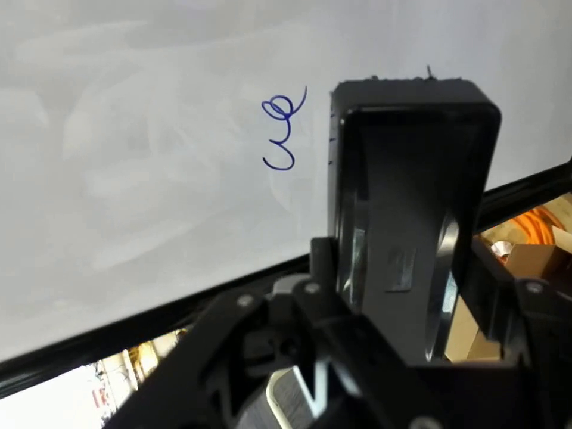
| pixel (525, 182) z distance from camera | 64.2cm |
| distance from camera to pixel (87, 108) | 24.3cm |
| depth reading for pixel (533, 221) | 113.5cm |
